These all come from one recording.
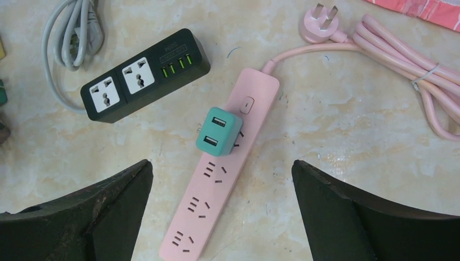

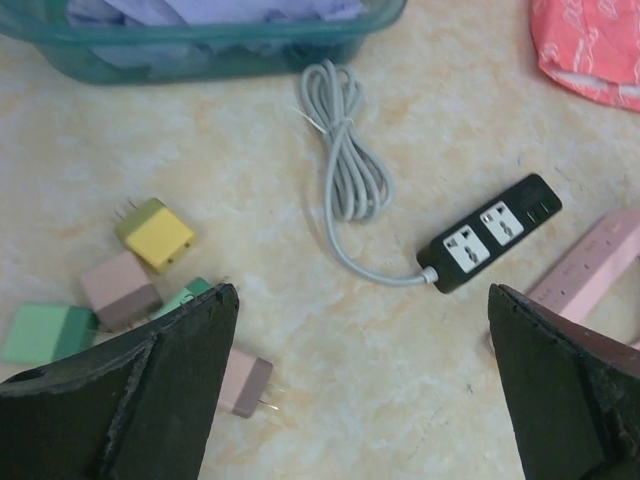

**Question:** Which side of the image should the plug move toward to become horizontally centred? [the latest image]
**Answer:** left

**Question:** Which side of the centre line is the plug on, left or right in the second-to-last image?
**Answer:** right

